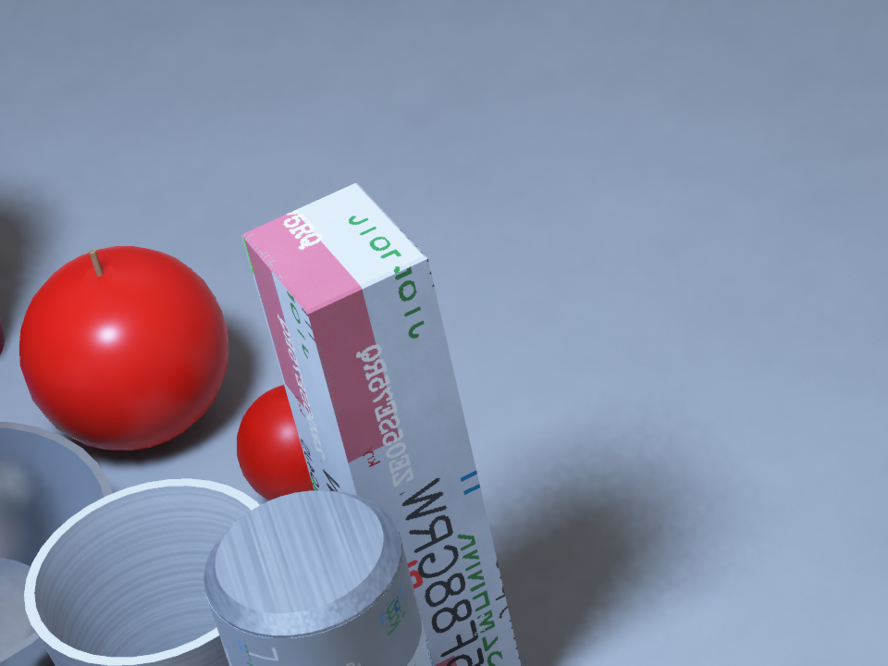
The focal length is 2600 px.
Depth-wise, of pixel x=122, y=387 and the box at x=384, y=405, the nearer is the box at x=384, y=405.
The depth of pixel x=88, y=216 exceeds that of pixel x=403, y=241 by 345 millimetres.
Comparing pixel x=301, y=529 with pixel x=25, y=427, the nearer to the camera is pixel x=301, y=529.
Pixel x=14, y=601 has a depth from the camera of 874 millimetres.
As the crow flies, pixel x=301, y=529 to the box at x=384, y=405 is 49 millimetres.
